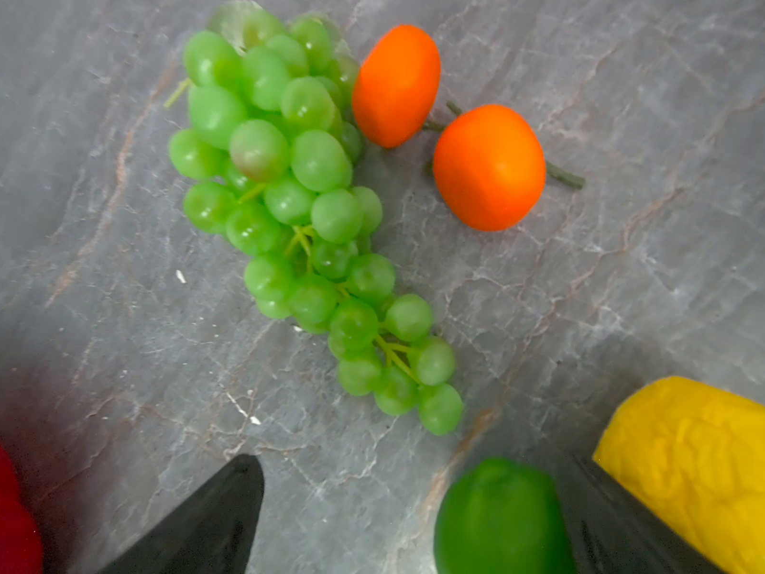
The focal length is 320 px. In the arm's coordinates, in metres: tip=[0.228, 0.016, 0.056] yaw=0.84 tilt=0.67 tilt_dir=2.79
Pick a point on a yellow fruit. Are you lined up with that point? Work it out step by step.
Yellow fruit: pixel (742, 481)
Spot straight below the gripper: (429, 435)
Gap right in the picture ≈ 0.078 m
Gap up in the picture ≈ 0.007 m (measured in the arm's xy plane; from this camera angle, the point appears below the landing spot)
Picture right, in the arm's axes = (cos(yaw), sin(yaw)) = (cos(0.84), sin(0.84)) = (0.667, 0.745)
Picture up, in the arm's axes = (-sin(yaw), cos(yaw)) = (-0.745, 0.667)
Move = gap right × picture right + gap up × picture up = 0.078 × (0.667, 0.745) + 0.007 × (-0.745, 0.667) = (0.047, 0.063) m
Target = tip + move = (0.228, 0.016) + (0.047, 0.063) = (0.275, 0.079) m
Length of the move = √(0.047² + 0.063²) = 0.079 m
Lined up (within 0.02 m)? 0.079 ≥ 0.02, so no
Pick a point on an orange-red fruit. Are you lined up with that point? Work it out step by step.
Orange-red fruit: pixel (490, 164)
Spot straight below the gripper: (429, 435)
Gap right in the picture ≈ 0.028 m
Gap up in the picture ≈ 0.088 m
Picture right, in the arm's axes = (cos(yaw), sin(yaw)) = (cos(0.84), sin(0.84)) = (0.667, 0.745)
Picture up, in the arm's axes = (-sin(yaw), cos(yaw)) = (-0.745, 0.667)
Move = gap right × picture right + gap up × picture up = 0.028 × (0.667, 0.745) + 0.088 × (-0.745, 0.667) = (-0.047, 0.080) m
Target = tip + move = (0.228, 0.016) + (-0.047, 0.080) = (0.181, 0.096) m
Length of the move = √((-0.047)² + 0.080²) = 0.093 m
Lined up (within 0.02 m)? 0.093 ≥ 0.02, so no
